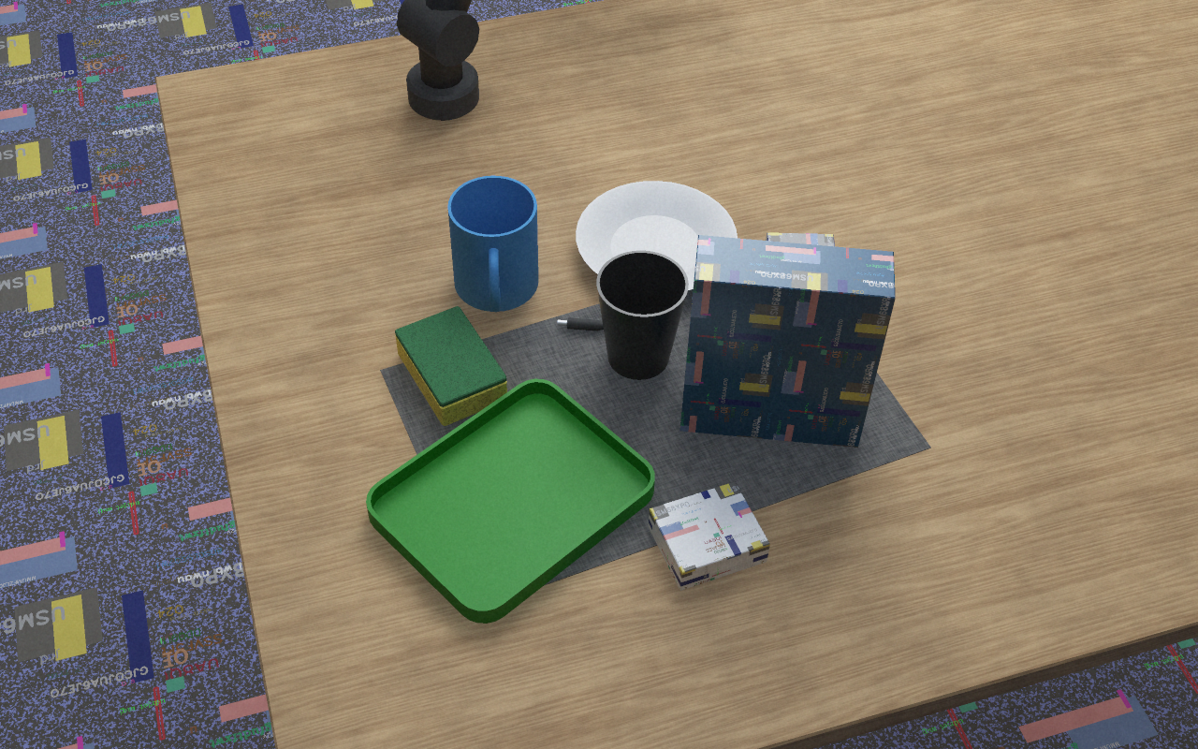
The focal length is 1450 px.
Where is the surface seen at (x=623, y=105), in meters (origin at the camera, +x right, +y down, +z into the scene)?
(0.029, -0.314, 1.692)

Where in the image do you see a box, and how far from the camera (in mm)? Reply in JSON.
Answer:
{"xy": [708, 536], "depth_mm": 1265}

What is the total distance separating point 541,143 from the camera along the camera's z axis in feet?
5.398

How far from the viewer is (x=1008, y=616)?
125.3cm

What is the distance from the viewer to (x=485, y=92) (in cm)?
170.3

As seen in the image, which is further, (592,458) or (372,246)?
(372,246)

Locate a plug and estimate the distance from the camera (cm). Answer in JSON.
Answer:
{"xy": [581, 324], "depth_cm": 145.2}

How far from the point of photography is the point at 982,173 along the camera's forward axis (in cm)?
162.5

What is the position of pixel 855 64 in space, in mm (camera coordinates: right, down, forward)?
(310, -374, 1749)

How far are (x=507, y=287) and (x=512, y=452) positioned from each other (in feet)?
0.617

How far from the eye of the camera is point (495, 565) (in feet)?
4.177

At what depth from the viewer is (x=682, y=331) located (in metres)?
1.461

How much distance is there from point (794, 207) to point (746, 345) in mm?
355

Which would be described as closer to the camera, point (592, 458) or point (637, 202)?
point (592, 458)

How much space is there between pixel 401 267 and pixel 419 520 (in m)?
0.325

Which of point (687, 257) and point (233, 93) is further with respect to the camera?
point (233, 93)

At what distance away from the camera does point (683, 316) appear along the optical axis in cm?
147.4

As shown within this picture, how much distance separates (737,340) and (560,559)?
9.68 inches

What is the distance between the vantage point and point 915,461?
1361 mm
